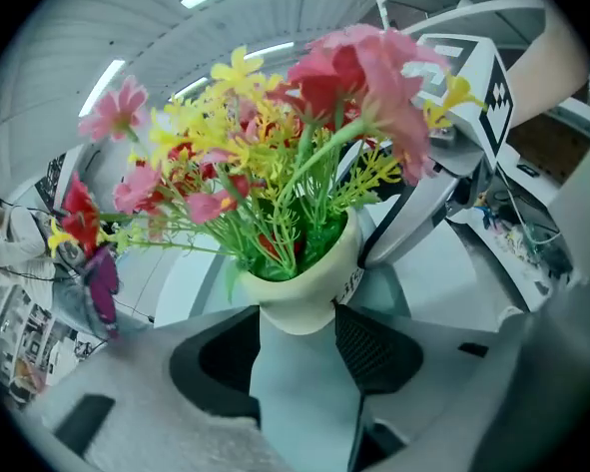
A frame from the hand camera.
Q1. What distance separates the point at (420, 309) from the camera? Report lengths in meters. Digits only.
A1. 0.119

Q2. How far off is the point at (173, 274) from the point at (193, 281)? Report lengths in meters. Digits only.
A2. 0.076

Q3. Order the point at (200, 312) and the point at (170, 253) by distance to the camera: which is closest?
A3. point at (200, 312)

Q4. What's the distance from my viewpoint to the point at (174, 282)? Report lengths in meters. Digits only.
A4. 0.228

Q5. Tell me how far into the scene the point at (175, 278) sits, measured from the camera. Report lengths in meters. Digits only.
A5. 0.236

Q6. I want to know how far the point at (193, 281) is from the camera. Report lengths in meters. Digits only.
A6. 0.217

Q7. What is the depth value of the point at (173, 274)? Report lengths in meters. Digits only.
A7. 0.245

